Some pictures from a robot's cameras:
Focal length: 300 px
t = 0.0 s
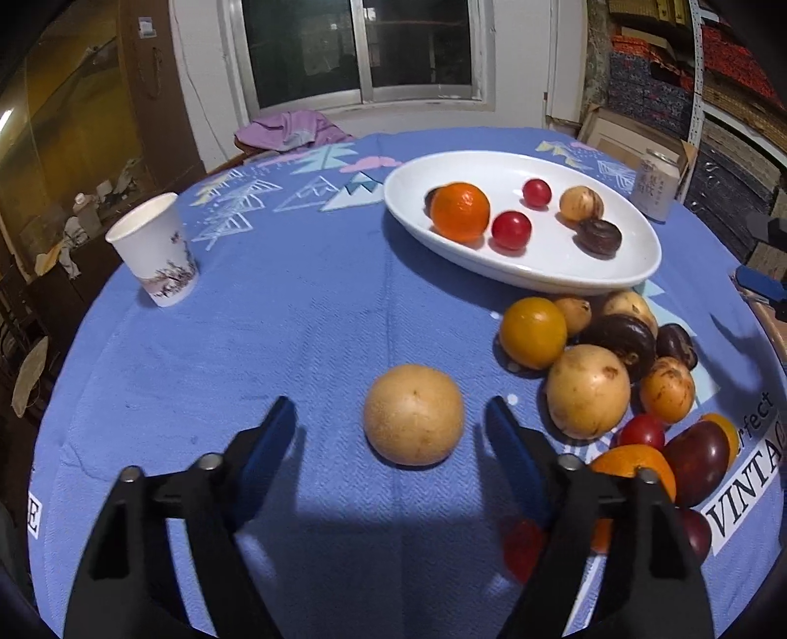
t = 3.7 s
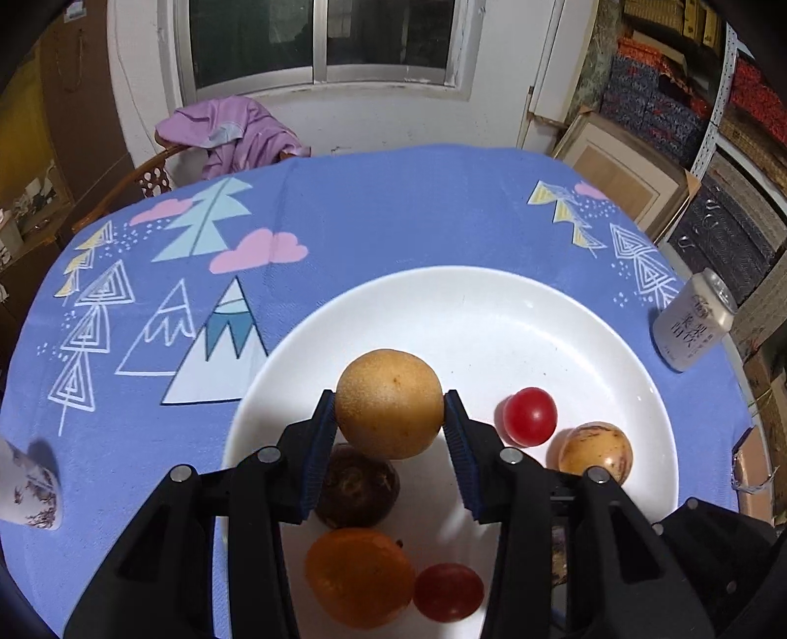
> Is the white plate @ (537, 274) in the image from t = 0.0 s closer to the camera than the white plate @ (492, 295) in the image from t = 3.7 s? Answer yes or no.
yes
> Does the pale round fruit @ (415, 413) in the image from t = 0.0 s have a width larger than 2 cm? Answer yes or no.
yes
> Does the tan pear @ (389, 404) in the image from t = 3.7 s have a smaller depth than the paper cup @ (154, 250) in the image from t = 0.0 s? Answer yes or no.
yes
